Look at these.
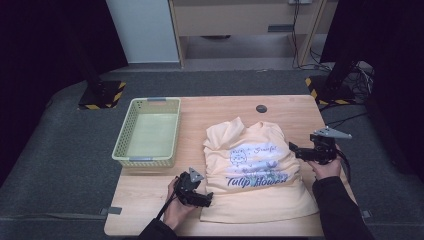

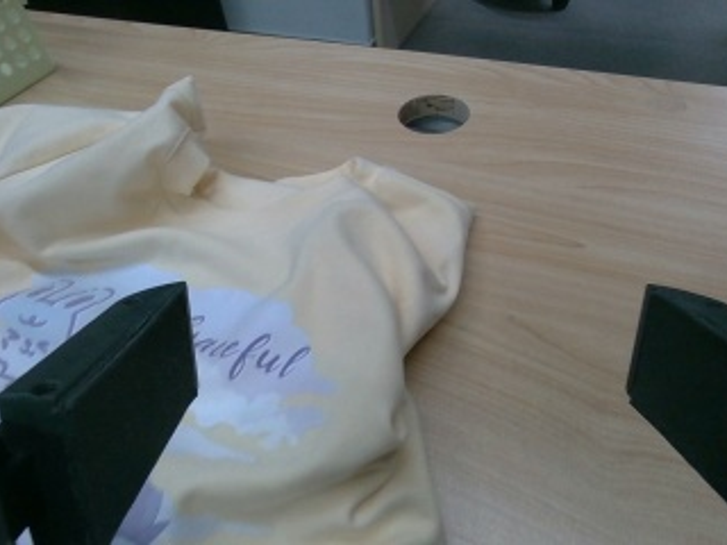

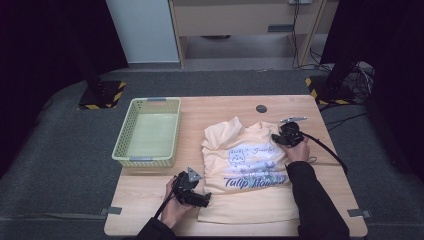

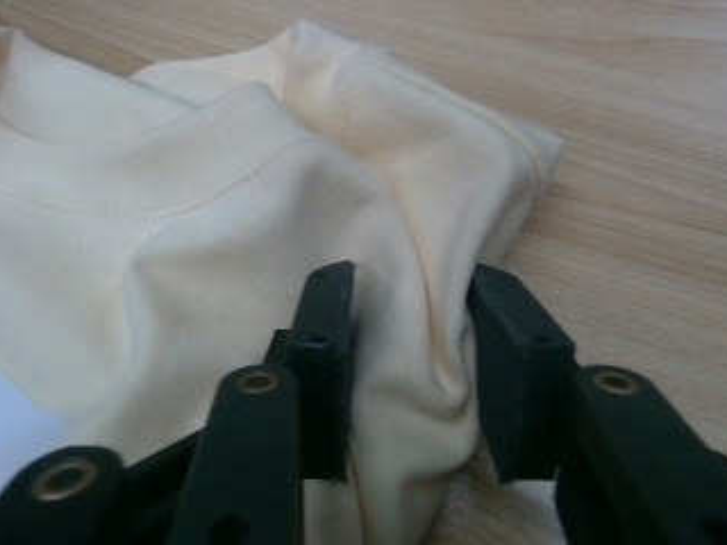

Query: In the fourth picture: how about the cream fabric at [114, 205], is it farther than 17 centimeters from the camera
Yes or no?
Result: No.
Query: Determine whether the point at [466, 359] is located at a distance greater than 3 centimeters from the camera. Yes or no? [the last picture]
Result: Yes.
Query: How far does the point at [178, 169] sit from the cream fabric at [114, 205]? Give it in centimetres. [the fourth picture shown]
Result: Around 1.6 centimeters.
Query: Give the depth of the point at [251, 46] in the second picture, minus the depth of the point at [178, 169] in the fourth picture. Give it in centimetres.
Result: 33.4 centimeters.
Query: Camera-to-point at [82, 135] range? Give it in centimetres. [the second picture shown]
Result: Around 27.7 centimeters.
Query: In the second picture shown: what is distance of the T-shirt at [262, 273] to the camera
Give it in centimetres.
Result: Around 23.2 centimeters.
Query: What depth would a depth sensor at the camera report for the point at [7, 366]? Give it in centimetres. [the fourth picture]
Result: Around 9.4 centimeters.
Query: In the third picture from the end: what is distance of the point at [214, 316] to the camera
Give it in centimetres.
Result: Around 22.3 centimeters.
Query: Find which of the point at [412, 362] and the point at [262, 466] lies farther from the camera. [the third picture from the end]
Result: The point at [412, 362].
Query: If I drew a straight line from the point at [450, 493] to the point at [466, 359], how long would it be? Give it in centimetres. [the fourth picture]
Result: Around 2.8 centimeters.
